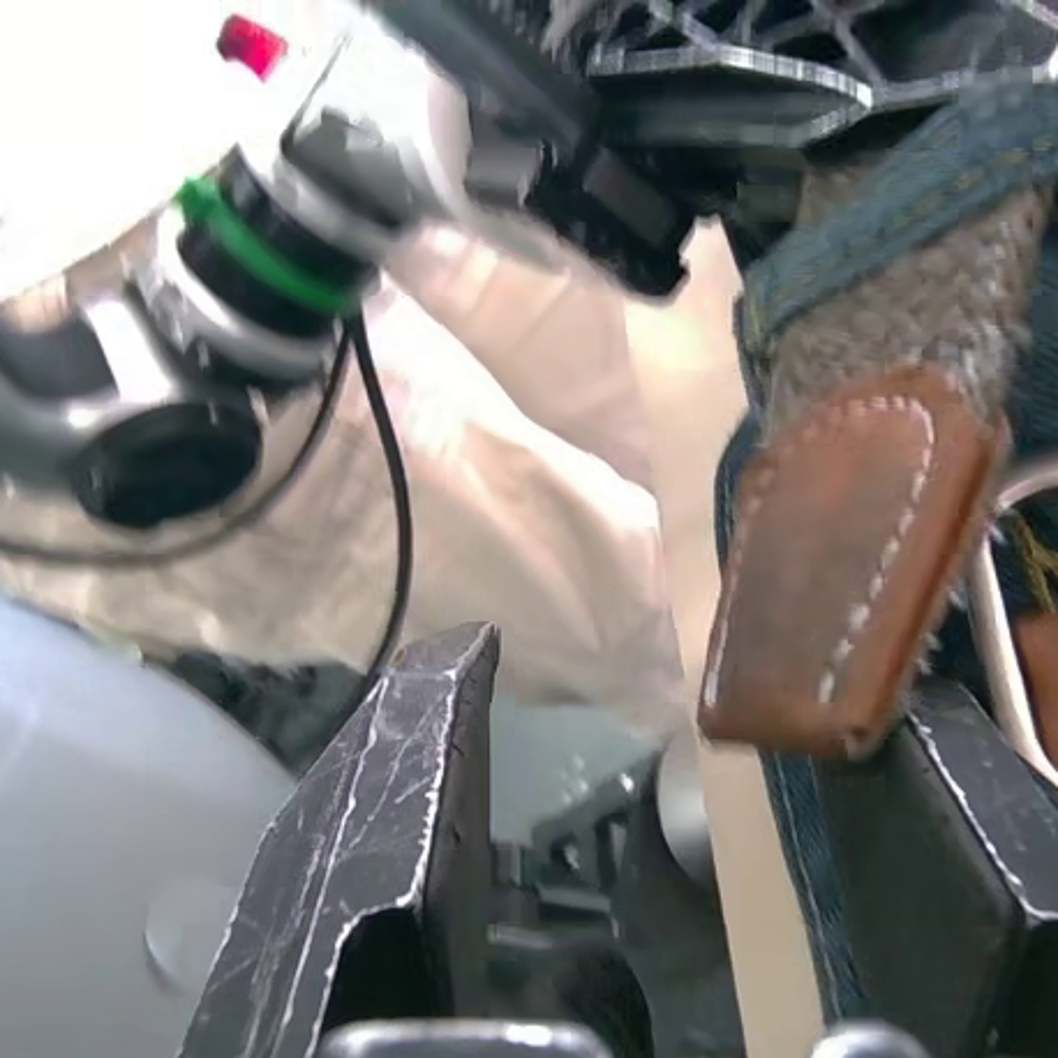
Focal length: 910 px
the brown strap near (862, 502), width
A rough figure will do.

19 mm.

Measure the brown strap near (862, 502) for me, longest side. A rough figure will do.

34 mm.

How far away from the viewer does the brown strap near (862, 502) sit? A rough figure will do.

74 mm.

